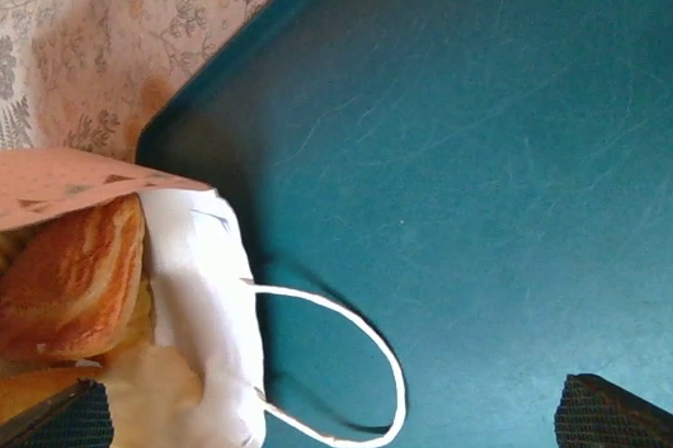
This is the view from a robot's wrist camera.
Of left or right, which half of the picture lacks the part of the teal tray at pixel (x=462, y=137)?
1) left 2) right
1
If the camera pans right, will the teal tray at pixel (x=462, y=137) drift toward the middle of the frame?
1) yes 2) no
1
